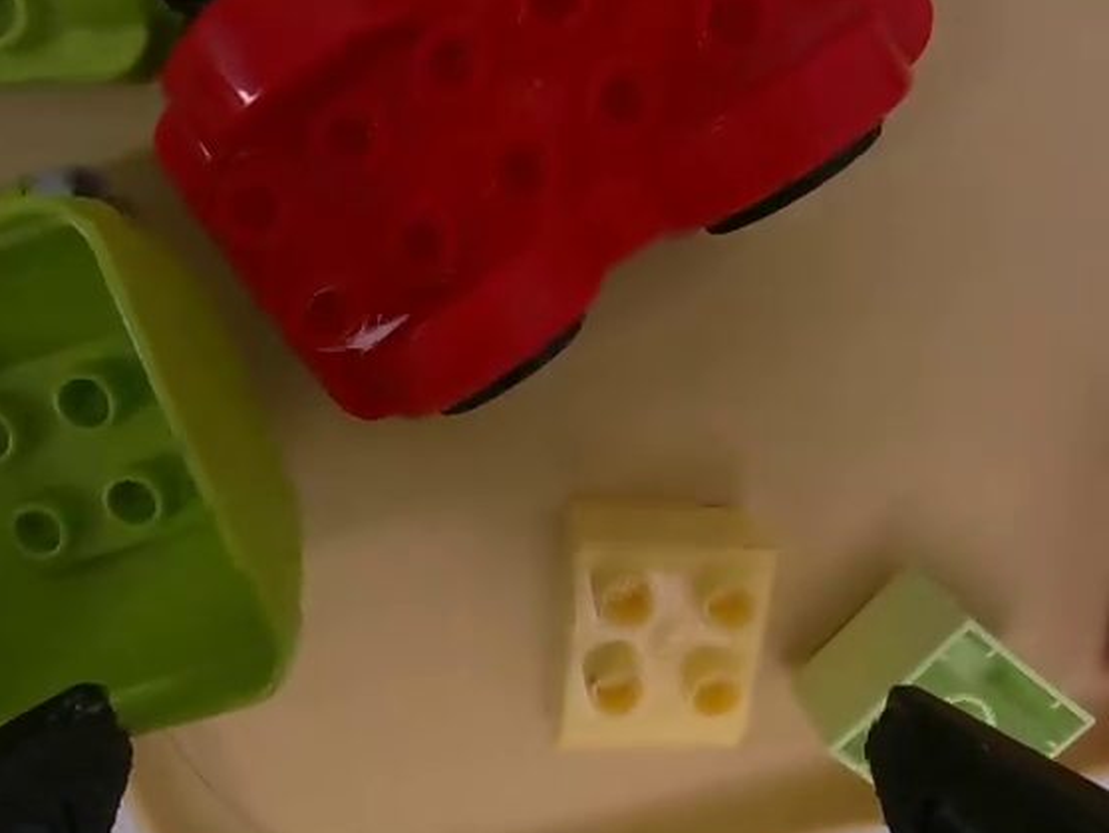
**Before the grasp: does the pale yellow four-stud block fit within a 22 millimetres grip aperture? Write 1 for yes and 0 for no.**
0

